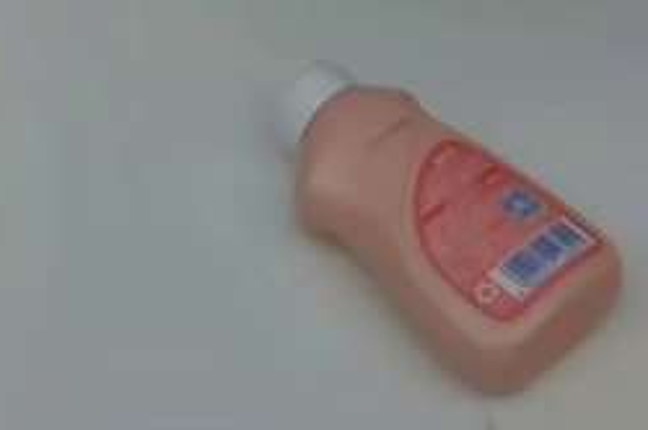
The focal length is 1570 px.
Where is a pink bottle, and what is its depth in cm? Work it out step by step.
Location: (501, 273)
Edges: (377, 276), (494, 155)
Size in pixels = sqrt((494 - 377)^2 + (276 - 155)^2) = 168 px
Actual size ≈ 4.7 cm
Depth = focal length * actual size / size in pixels = 1570 * 4.7 / 168 = 43.9 cm
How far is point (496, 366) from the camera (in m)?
0.404
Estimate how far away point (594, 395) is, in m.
0.423
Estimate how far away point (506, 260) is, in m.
0.408
